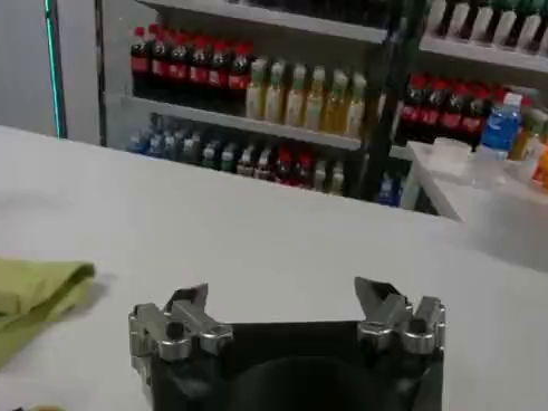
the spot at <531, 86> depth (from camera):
142 cm.
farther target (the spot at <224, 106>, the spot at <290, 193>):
The spot at <224, 106>.
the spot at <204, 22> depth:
152 cm.
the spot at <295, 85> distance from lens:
128 cm.
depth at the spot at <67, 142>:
68 cm.
